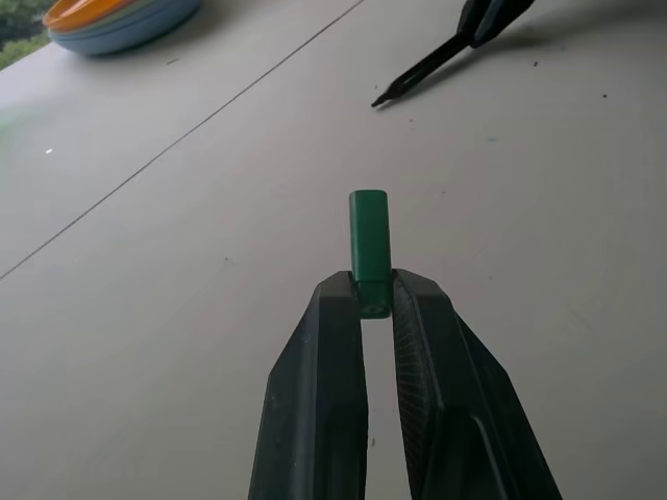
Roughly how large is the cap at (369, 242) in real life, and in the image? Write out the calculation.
Real size: about 3.2 cm
Edge pixels: (367, 189), (373, 318)
Size in pixels = sqrt((373 - 367)^2 + (318 - 189)^2) = 129 px
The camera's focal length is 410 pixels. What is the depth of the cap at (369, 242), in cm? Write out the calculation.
Distance from the camera = focal length * real size / size in pixels = 410 * 3.2 / 129 = 10.2 cm
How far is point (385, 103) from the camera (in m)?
0.251
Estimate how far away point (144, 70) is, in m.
0.373
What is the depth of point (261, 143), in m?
0.255
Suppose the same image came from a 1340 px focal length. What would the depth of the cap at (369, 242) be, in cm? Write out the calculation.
Distance from the camera = focal length * real size / size in pixels = 1340 * 3.2 / 129 = 33.2 cm
